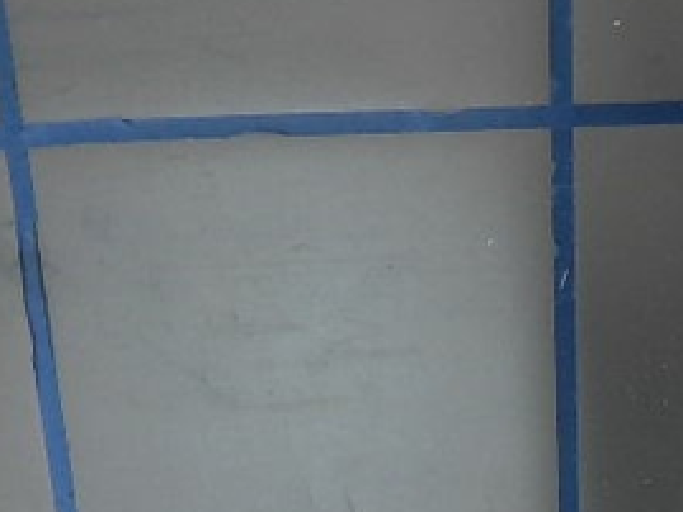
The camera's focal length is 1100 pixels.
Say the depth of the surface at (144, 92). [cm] 49.5 centimetres
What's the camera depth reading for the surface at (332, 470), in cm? 51.7 centimetres
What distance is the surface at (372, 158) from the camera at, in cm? 48.6 centimetres
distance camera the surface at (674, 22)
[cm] 45.8 centimetres
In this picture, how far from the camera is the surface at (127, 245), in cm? 50.9 centimetres
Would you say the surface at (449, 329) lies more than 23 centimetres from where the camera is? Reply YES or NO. YES
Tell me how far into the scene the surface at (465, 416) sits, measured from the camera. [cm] 50.3 centimetres
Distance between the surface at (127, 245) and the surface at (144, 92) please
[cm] 6.8 centimetres
